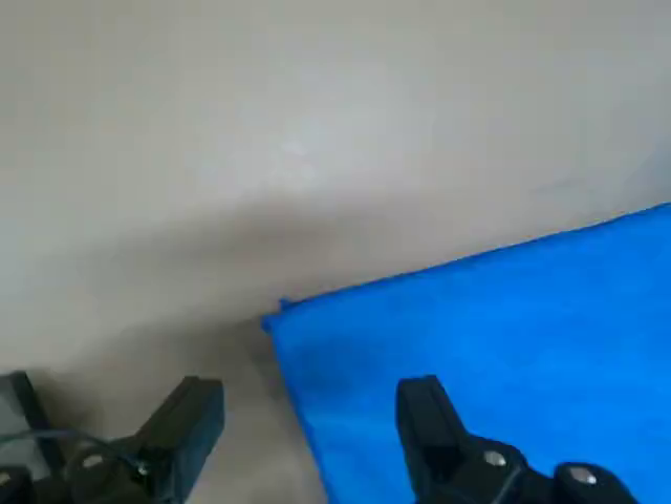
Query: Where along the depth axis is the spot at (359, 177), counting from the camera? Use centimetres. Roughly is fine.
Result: 26 centimetres
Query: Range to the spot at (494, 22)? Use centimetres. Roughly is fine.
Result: 26 centimetres
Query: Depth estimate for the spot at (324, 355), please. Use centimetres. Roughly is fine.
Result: 27 centimetres
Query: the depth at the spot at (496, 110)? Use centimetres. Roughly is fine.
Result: 27 centimetres
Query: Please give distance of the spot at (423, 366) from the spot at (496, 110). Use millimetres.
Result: 181 millimetres
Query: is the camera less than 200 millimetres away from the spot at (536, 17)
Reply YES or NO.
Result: NO
